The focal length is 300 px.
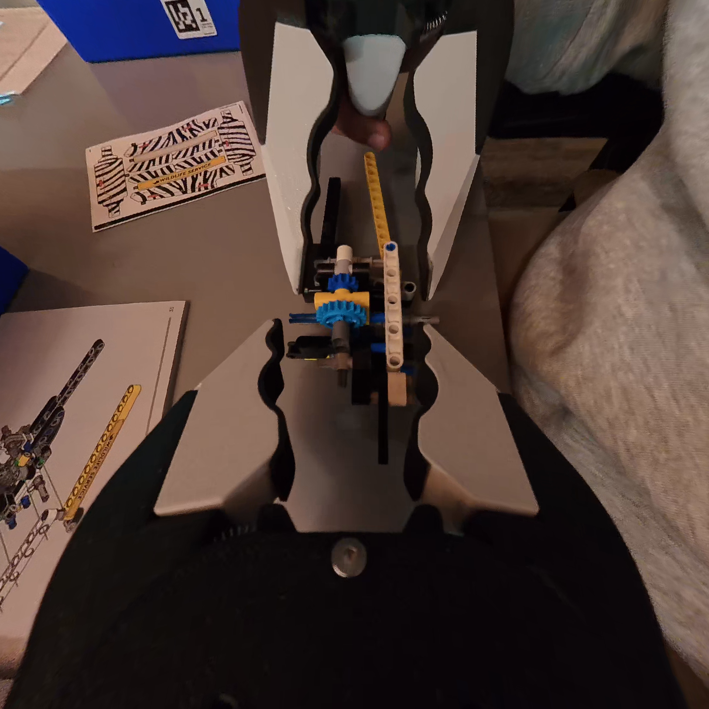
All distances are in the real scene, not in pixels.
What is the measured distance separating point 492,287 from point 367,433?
12.2cm

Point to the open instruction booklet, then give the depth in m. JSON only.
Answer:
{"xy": [95, 364], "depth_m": 0.184}

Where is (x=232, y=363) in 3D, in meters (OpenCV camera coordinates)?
(-0.042, 0.003, 0.103)

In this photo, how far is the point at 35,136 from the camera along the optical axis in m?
0.278

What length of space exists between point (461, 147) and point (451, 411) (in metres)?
0.112

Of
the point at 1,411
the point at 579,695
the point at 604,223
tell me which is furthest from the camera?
the point at 1,411

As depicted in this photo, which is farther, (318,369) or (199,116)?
(199,116)

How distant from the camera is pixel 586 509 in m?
0.061

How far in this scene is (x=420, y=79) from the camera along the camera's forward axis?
11.8 cm

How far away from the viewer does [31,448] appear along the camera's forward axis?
0.166 meters

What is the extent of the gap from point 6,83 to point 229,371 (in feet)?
1.603

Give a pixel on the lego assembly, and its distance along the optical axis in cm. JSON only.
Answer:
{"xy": [341, 307], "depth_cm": 12.7}

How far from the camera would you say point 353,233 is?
0.701ft

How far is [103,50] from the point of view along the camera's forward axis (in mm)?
310

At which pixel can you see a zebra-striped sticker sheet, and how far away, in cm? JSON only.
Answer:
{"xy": [172, 169], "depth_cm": 25.0}

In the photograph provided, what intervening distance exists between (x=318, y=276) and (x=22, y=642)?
0.212 m

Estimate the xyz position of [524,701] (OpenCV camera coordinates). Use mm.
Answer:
(21, 43, 37)

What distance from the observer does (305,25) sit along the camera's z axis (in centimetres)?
11.3

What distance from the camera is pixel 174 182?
9.63 inches

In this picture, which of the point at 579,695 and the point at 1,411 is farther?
the point at 1,411

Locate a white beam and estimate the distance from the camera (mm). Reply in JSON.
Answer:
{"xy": [393, 303], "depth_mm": 145}

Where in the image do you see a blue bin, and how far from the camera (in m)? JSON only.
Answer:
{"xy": [126, 27], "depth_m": 0.292}
